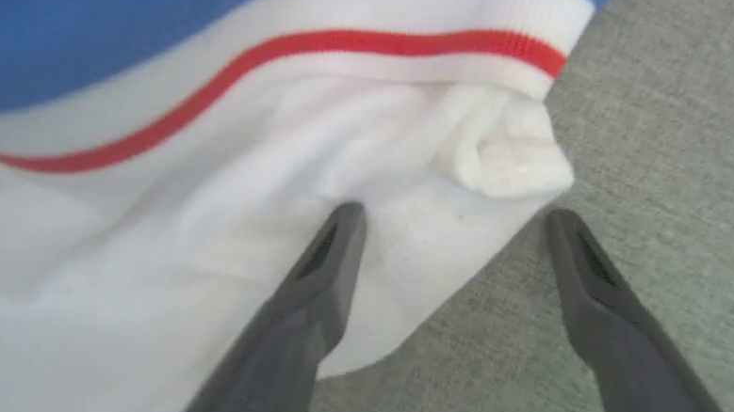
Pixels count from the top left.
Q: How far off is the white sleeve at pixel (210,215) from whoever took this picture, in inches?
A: 4.0 in
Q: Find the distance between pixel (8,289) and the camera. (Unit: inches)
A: 4.5 in
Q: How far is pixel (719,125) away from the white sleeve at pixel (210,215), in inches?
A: 4.2 in
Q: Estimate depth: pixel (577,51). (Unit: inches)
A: 3.5 in
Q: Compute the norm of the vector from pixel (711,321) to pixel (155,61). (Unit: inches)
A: 5.1 in
